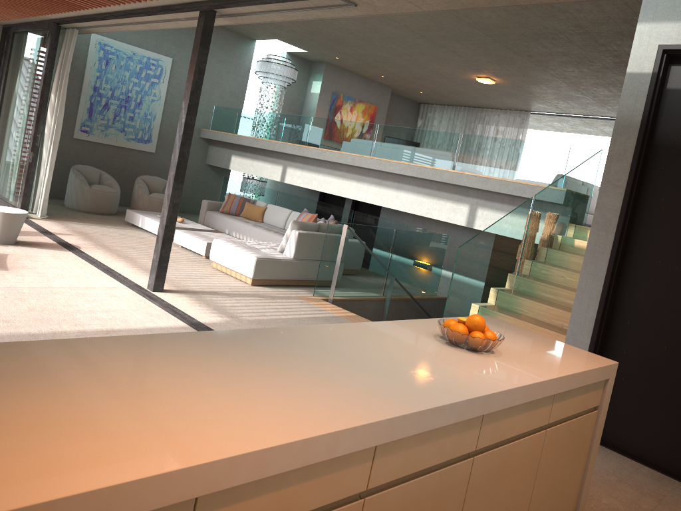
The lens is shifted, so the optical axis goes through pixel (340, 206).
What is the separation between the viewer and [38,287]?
5.49 m

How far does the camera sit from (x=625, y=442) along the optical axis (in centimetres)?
433

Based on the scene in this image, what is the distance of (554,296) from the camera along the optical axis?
629 cm

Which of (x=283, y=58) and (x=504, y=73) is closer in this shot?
(x=504, y=73)

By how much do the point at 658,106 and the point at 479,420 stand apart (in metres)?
3.30

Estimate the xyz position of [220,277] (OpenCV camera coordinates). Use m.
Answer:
(-1.52, 0.90, 7.45)

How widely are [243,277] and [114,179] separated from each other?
511 centimetres

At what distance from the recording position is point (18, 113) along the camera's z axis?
9256 mm

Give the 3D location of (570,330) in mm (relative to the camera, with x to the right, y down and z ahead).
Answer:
(1782, 963, 4558)

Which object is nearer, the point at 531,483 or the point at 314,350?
the point at 314,350

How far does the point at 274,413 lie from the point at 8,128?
9.63m

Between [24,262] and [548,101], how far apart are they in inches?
467

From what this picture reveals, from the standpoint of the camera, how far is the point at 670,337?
4.20 meters

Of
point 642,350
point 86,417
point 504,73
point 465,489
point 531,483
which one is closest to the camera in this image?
point 86,417

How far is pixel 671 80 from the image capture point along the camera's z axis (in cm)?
437

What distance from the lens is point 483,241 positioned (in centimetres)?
599

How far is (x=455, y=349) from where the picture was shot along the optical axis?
105 inches

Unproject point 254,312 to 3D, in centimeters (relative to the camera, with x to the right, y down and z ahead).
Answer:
(-89, 110, 608)

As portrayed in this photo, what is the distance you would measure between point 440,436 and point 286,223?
28.8ft

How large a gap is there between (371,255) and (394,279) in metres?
0.46

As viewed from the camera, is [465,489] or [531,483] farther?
[531,483]

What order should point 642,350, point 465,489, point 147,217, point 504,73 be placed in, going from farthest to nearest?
point 504,73, point 147,217, point 642,350, point 465,489

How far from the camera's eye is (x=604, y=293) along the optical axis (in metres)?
4.41
